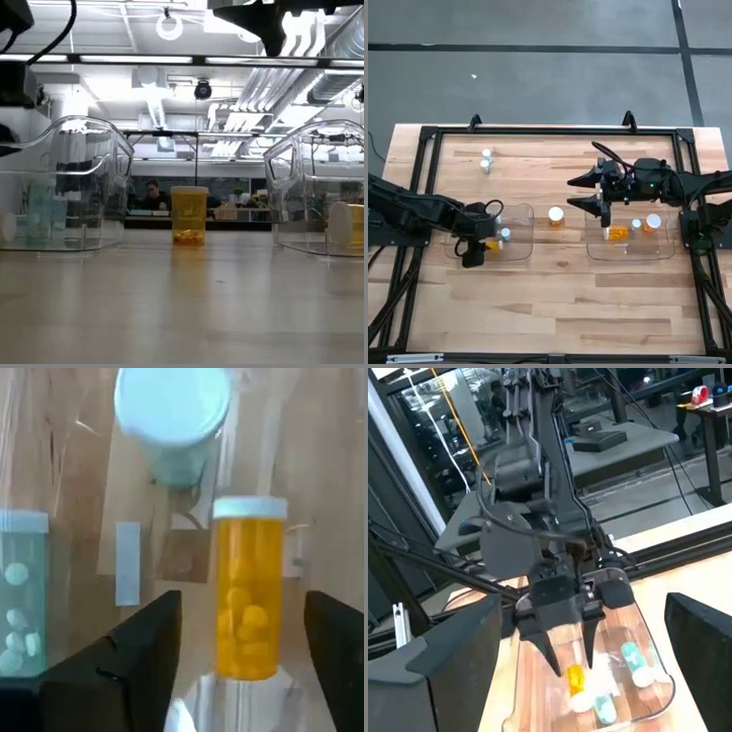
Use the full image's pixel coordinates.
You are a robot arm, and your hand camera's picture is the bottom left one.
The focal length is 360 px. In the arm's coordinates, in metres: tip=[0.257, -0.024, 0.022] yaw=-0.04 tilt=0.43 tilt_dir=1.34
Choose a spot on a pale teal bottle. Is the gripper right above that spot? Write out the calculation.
Pale teal bottle: pixel (5, 593)
Going straight down, the gripper lands at: (233, 598)
Gap right in the picture: about -0.086 m
Gap up in the picture: about 0.004 m
Picture right, in the arm's axes = (cos(yaw), sin(yaw)) = (cos(-0.04), sin(-0.04)) = (0.999, -0.040)
Picture up, in the arm's axes = (-sin(yaw), cos(yaw)) = (0.040, 0.999)
Move = gap right * picture right + gap up * picture up = -0.086 * (0.999, -0.040) + 0.004 * (0.040, 0.999) = (-0.086, 0.007) m
Target = tip + move = (0.257, -0.024) + (-0.086, 0.007) = (0.171, -0.017) m
Length of the move = sqrt((-0.086)^2 + 0.007^2) = 0.086 m
Lined up (within 0.02 m)? 0.086 >= 0.02, so no
